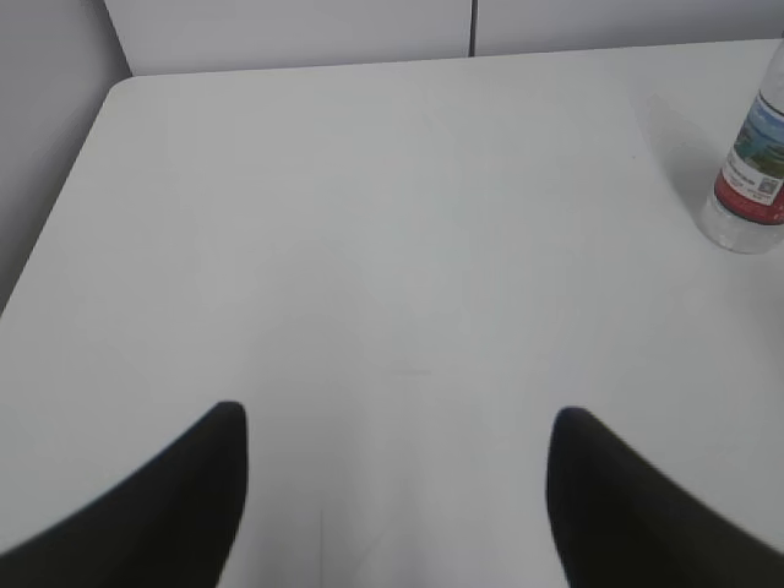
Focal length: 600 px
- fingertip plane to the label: 12 in
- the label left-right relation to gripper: right
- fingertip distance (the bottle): 16 in
